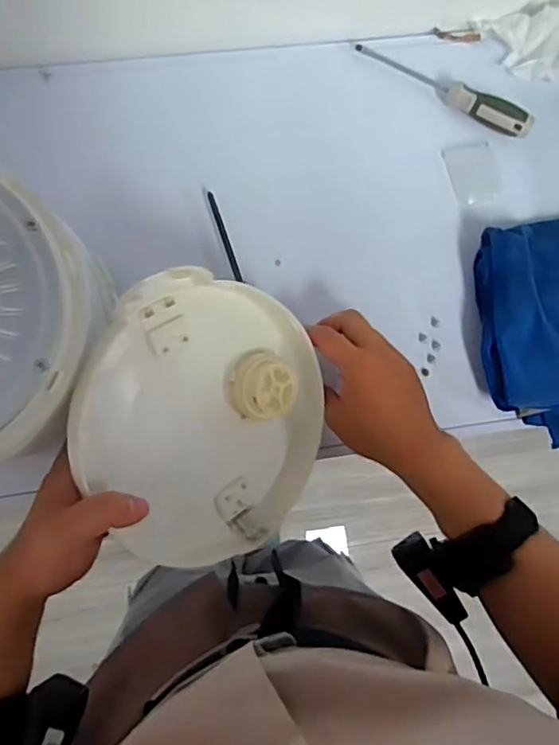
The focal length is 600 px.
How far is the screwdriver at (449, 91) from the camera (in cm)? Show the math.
Edges: (355, 49), (532, 124)
Physical size parallel to the image plane: about 18.8 cm
Size in pixels = sqrt((532 - 355)^2 + (124 - 49)^2) = 192 px
Depth = focal length * physical size / size in pixels = 600 * 18.8 / 192 = 58.8 cm
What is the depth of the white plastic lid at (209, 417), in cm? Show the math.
Edges: (192, 266), (192, 568)
Physical size parallel to the image plane: about 22.4 cm
Size in pixels = 568 - 266 = 302 px
Depth = focal length * physical size / size in pixels = 600 * 22.4 / 302 = 44.5 cm
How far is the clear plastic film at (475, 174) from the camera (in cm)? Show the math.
Edges: (464, 143), (485, 205)
Physical size parallel to the image plane: about 6.5 cm
Size in pixels = sqrt((485 - 464)^2 + (205 - 143)^2) = 65 px
Depth = focal length * physical size / size in pixels = 600 * 6.5 / 65 = 60.0 cm
